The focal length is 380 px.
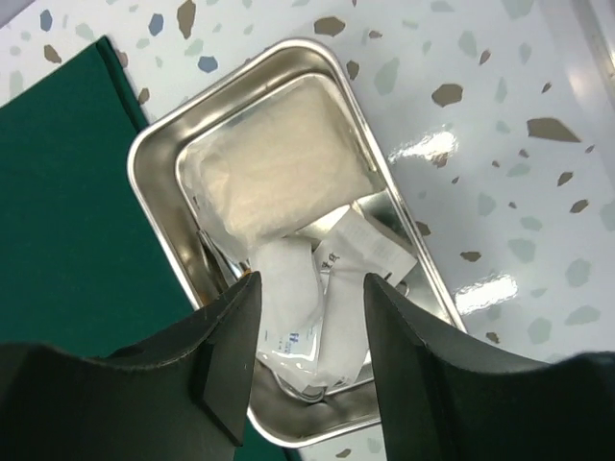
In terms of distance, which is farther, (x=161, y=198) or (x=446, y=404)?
(x=161, y=198)

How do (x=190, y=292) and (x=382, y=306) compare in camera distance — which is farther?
(x=190, y=292)

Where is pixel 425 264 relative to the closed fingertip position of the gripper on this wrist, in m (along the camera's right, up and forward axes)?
(0.067, 0.001, 0.076)

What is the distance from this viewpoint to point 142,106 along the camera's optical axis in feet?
0.953

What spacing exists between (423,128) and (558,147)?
0.276ft

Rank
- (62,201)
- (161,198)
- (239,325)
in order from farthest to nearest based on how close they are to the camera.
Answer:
(62,201)
(161,198)
(239,325)

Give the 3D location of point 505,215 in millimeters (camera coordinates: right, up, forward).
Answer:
(126, 14, 248)

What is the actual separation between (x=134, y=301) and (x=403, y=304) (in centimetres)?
28.1

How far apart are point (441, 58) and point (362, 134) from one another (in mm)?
81

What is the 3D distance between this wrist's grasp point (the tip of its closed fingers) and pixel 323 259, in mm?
110

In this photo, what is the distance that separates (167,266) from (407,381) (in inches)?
10.52

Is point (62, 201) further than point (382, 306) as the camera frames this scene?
Yes

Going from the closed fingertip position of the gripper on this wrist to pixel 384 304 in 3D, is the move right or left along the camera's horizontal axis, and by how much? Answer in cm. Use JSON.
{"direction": "right", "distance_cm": 2.1}

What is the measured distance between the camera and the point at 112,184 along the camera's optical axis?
307mm

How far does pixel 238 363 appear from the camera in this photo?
0.346 feet

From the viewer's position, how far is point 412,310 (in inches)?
4.03

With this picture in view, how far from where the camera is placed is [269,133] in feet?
0.805

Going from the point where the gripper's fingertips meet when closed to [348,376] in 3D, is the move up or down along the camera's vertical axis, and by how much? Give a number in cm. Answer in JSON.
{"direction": "down", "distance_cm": 7.7}

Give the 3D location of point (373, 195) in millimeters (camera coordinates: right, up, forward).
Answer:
(40, 28, 262)

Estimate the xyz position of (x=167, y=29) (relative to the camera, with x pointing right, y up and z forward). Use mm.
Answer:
(-109, 154, 277)

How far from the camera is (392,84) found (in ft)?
0.820

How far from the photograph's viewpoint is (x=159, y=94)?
0.287 metres

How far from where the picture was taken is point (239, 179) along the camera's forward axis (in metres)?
0.249

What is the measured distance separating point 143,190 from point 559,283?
0.936 feet

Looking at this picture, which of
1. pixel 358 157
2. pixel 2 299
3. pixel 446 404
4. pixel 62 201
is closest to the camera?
pixel 446 404

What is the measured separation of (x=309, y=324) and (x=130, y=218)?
0.569 feet

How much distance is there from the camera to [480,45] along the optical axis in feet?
0.772
